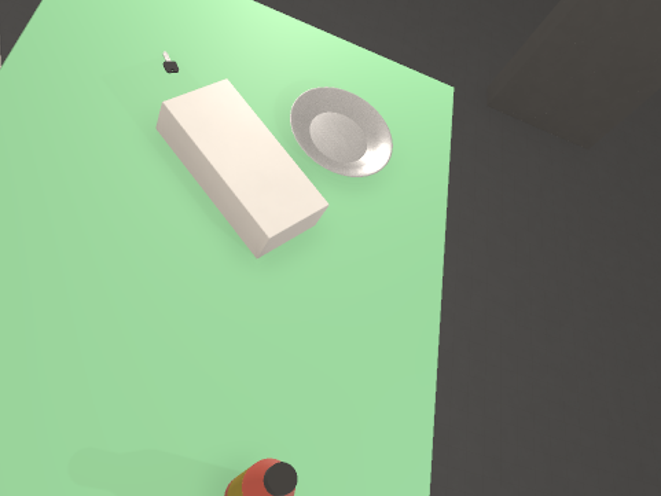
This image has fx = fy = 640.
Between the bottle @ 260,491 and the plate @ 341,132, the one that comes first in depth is the bottle.
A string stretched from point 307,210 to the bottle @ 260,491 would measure 373 millimeters.
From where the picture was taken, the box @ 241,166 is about 845 millimeters away.
